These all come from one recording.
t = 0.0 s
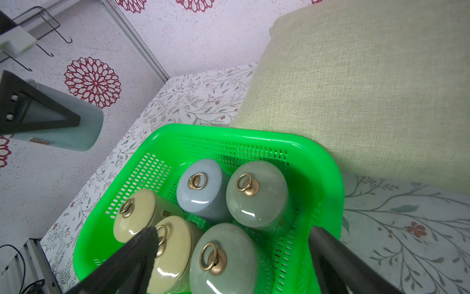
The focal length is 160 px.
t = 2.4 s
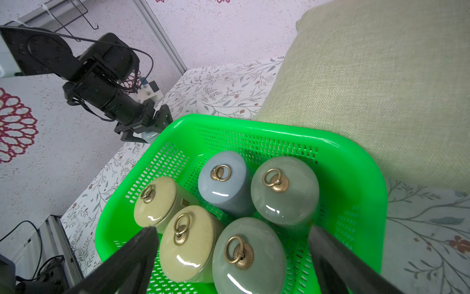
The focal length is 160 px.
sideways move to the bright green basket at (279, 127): Right: 6.6 cm.
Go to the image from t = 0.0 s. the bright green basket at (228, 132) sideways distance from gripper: Left: 0.9 cm.
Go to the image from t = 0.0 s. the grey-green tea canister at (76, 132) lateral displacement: Left: 22.1 cm.
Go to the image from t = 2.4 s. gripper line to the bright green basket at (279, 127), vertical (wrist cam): Up: 0.2 cm.
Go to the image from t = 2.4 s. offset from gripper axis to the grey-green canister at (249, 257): Right: 1.5 cm, down: 7.7 cm.
